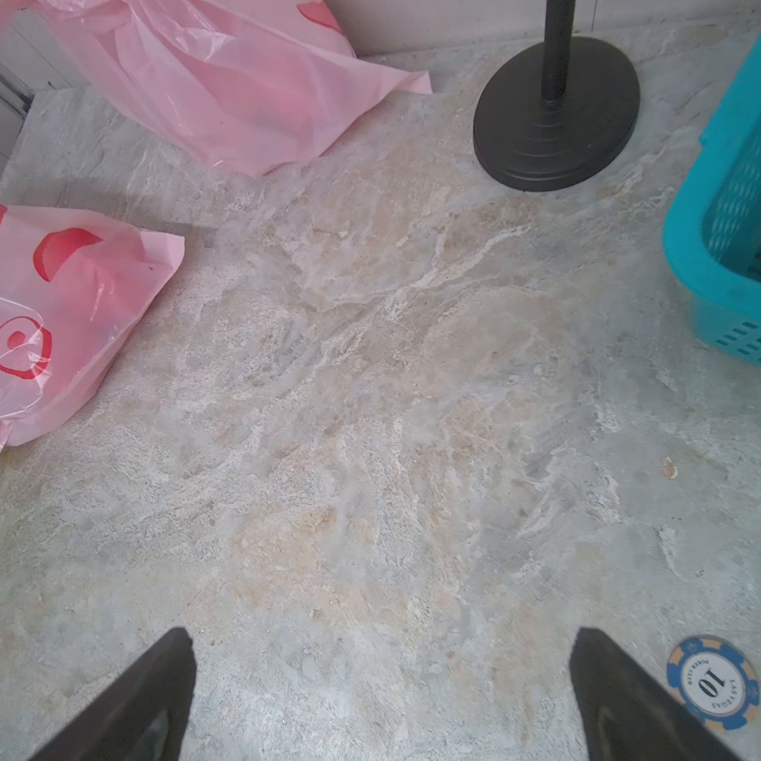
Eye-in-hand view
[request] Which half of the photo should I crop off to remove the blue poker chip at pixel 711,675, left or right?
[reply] Right
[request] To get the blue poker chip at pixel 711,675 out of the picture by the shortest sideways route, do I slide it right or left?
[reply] Right
